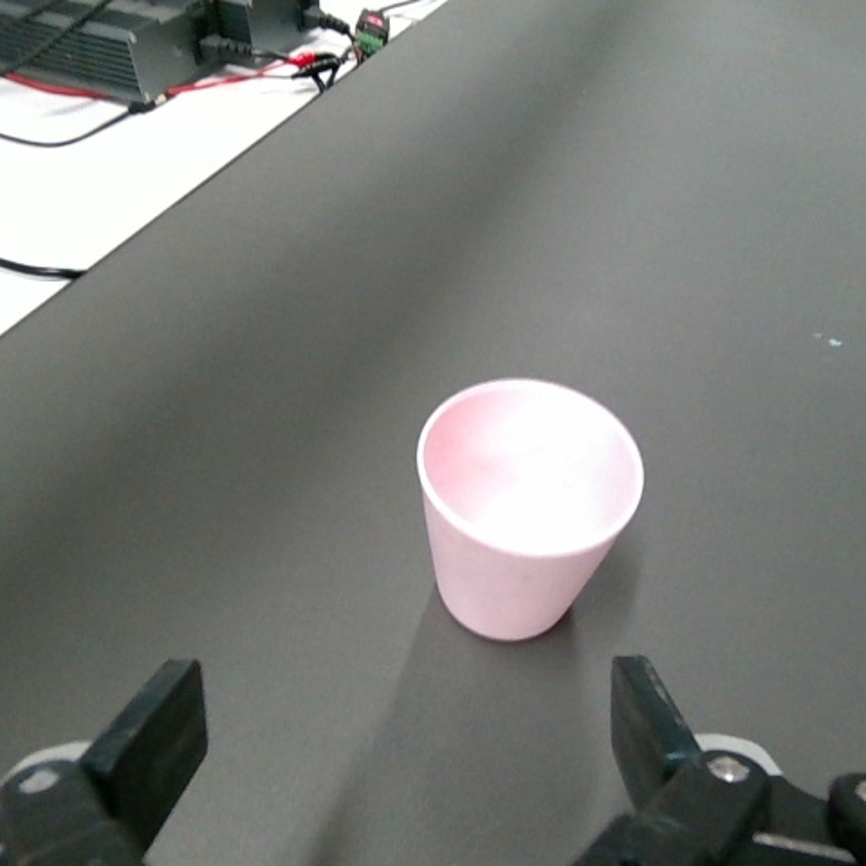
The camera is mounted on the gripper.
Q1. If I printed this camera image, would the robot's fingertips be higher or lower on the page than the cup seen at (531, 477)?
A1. lower

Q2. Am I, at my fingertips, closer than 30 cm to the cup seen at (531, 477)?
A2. yes

